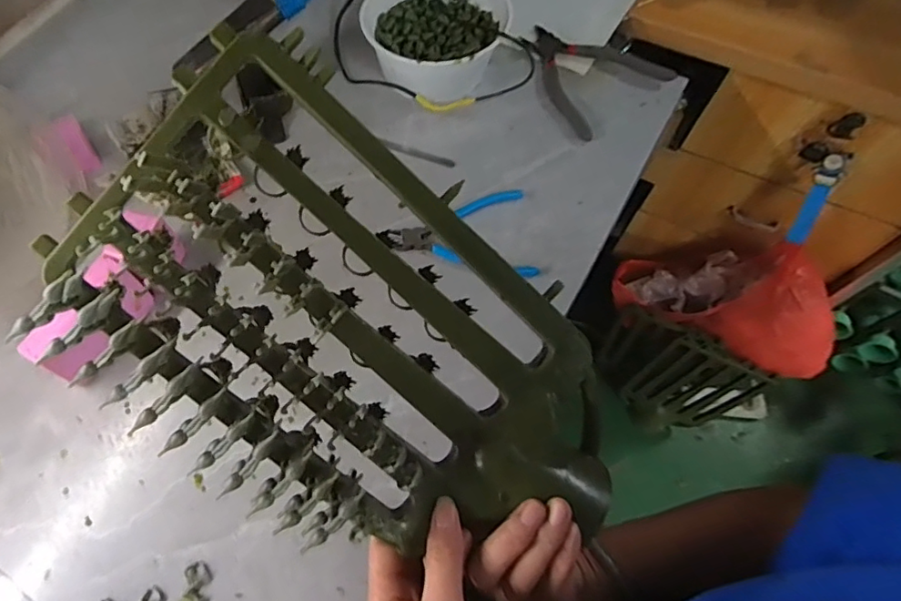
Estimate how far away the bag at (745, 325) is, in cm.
86.2
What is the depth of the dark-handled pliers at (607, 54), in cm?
64.9
